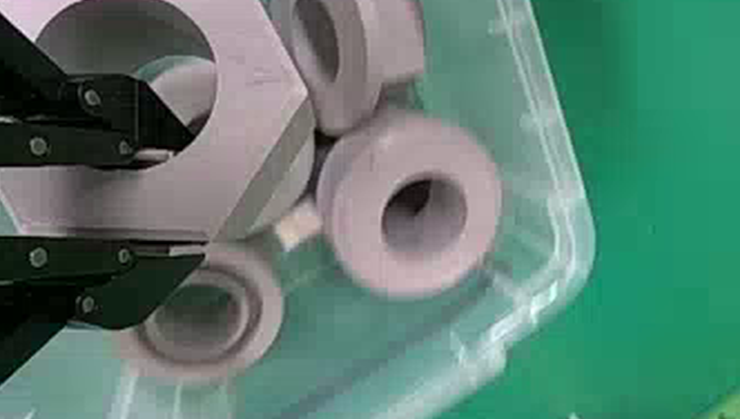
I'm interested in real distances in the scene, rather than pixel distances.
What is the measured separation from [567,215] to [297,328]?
195 mm

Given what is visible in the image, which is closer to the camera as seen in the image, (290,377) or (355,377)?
(355,377)

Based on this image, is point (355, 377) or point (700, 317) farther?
point (700, 317)

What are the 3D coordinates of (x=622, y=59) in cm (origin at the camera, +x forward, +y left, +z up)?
(38.7, -21.2, 12.6)

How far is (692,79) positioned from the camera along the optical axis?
41.3 cm

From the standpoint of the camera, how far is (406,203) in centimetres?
30.1

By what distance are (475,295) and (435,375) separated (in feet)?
0.17

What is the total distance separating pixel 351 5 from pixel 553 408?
0.46 meters

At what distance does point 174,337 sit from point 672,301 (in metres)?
0.49

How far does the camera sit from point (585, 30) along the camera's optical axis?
36.9cm

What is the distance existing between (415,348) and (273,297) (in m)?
0.09

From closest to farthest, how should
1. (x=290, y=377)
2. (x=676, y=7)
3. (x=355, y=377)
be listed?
1. (x=355, y=377)
2. (x=290, y=377)
3. (x=676, y=7)

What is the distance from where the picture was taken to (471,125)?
278mm

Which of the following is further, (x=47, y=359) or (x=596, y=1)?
(x=596, y=1)

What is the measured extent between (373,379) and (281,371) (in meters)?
0.07

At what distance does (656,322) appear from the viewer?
0.50 m

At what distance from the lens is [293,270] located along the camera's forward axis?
0.36 m

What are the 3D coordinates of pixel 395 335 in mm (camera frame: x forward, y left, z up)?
(288, -16, -75)

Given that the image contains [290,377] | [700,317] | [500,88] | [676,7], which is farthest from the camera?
[700,317]

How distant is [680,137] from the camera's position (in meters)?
0.43

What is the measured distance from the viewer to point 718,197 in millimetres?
470

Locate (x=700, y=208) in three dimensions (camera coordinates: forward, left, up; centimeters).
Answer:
(46.9, -33.8, 0.1)

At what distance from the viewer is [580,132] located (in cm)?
39.8
